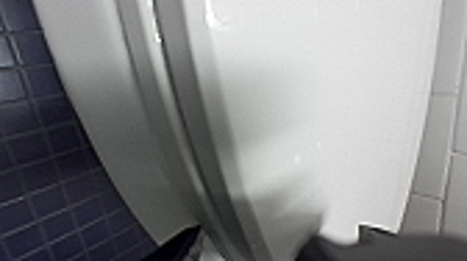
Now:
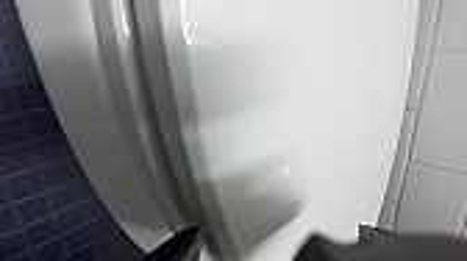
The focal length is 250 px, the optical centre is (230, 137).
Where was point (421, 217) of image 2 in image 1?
out of view
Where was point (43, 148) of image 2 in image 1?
[66, 162]
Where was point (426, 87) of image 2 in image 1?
out of view
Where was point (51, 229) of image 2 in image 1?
[77, 243]
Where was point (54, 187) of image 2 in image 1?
[78, 201]
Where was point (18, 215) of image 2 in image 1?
[44, 230]
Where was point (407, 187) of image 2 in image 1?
[452, 181]
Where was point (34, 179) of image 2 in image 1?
[59, 193]
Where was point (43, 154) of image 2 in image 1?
[66, 168]
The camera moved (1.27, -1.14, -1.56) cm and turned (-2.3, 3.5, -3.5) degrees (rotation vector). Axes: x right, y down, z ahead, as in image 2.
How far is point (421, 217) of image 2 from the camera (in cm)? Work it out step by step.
Same point in image 1: out of view, so can't triangulate
Estimated depth ≈ 37.9 cm
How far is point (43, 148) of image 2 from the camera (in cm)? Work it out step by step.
Same point in image 1: (66, 162)
Lens distortion: small
Corrected for the turn = (66, 162) rotated by (2.3, -3.5, 3.5) degrees = (43, 142)
Parallax in y = 142 - 148 = -6 px, too small to triangulate
Estimated depth ≈ 46.5 cm
